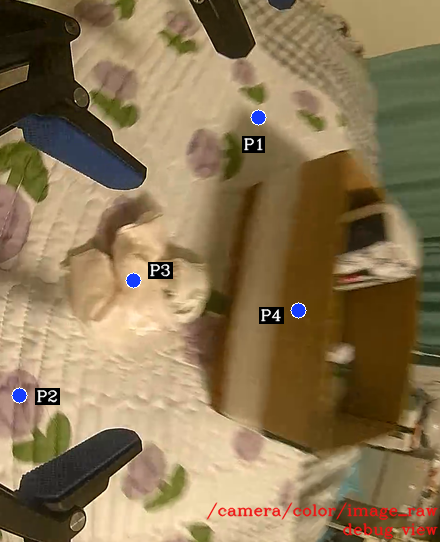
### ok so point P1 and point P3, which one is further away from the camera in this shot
point P1

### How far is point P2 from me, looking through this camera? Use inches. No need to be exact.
approx. 5 inches

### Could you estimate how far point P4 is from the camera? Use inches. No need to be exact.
approx. 7 inches

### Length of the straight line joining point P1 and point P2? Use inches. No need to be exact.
approx. 13 inches

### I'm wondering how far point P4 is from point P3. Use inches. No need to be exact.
approx. 4 inches

